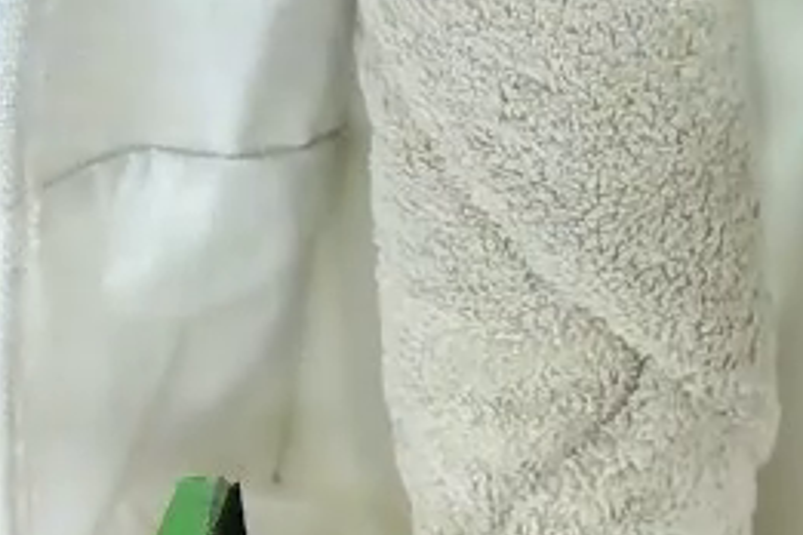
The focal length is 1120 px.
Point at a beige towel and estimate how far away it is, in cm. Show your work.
Position in the image: (564, 358)
Edge pixels: (381, 339), (768, 308)
Size in the image = sqrt((768 - 381)^2 + (339 - 308)^2) = 388 px
True size ≈ 8.6 cm
Distance from the camera = focal length * true size / size in the image = 1120 * 8.6 / 388 = 24.8 cm
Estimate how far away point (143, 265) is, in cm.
25.8
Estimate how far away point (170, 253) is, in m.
0.265
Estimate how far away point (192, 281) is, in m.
0.277
